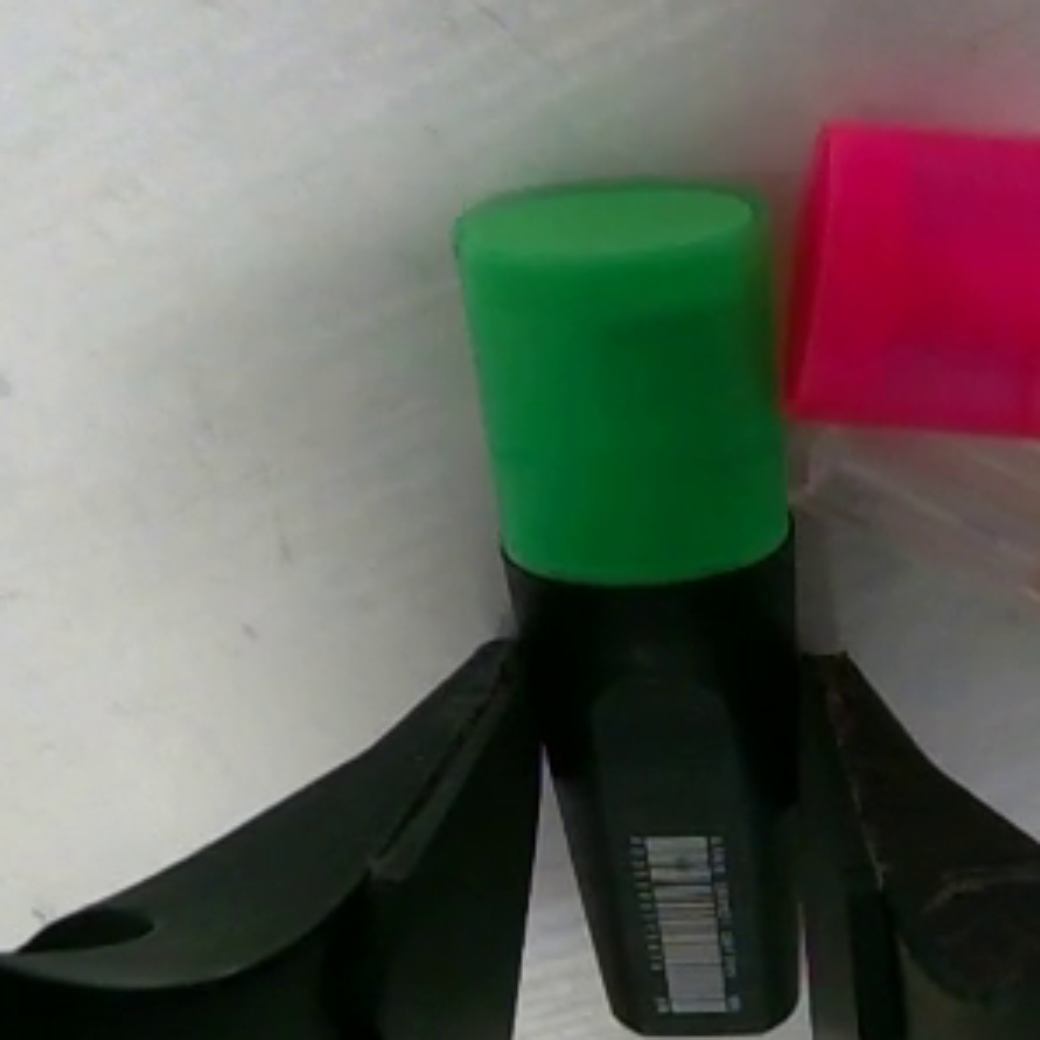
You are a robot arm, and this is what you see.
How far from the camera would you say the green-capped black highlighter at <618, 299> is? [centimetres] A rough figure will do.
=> 11 centimetres
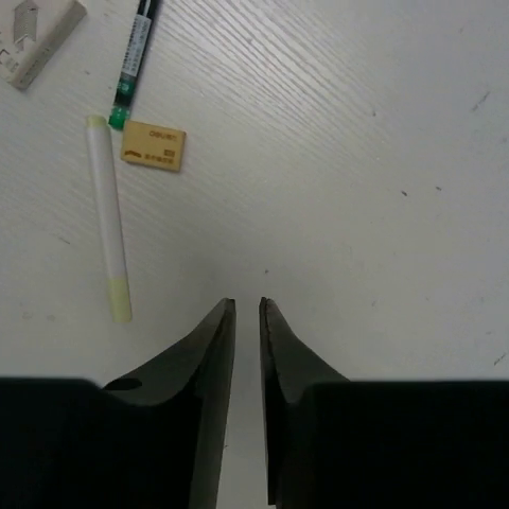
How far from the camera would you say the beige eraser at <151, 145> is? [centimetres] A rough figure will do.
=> 23 centimetres
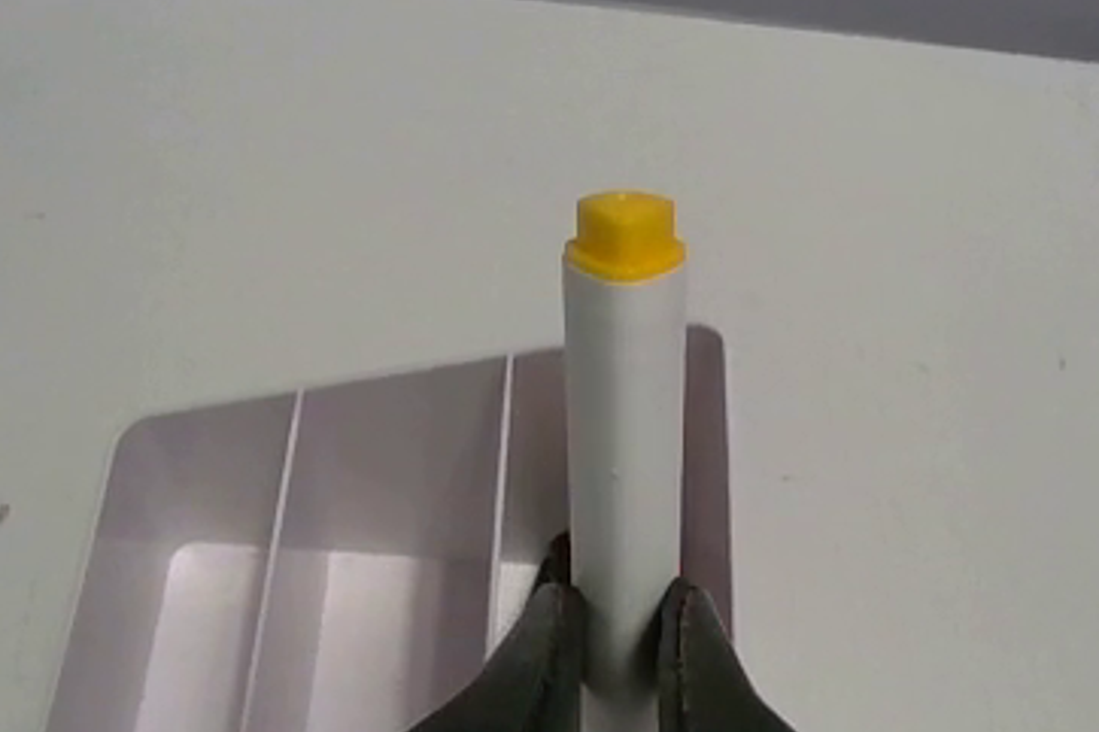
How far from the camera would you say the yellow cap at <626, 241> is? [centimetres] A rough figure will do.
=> 12 centimetres
